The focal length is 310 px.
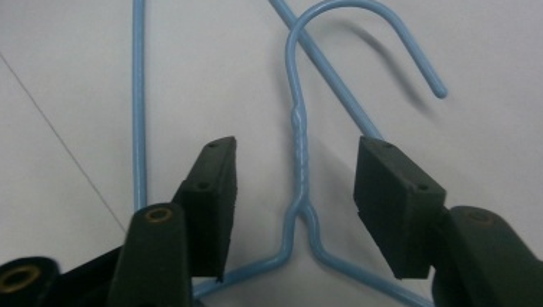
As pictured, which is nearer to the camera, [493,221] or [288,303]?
[493,221]

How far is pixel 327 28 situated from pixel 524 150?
0.091 meters

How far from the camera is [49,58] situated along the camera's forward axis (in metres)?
0.138

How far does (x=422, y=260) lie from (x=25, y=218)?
5.62 inches

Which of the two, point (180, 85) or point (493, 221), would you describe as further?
point (180, 85)

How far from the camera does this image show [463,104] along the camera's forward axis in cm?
12.4

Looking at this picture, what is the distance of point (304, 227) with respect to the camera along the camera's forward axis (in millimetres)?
117

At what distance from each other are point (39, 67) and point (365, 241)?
0.157 metres

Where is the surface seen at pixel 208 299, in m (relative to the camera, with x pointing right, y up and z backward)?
(-0.023, -0.053, -0.114)

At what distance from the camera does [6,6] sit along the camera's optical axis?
0.476 feet

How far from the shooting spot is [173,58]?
13.5 cm

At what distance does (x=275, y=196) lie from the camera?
0.395 ft

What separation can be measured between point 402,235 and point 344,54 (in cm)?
8.5

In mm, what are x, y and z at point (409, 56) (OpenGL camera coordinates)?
(58, 40, -130)

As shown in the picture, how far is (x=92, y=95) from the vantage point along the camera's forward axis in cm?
13.3

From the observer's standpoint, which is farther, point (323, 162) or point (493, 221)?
point (323, 162)

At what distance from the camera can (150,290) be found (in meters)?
0.049

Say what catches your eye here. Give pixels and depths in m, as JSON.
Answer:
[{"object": "hook", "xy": [350, 3], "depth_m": 0.134}]
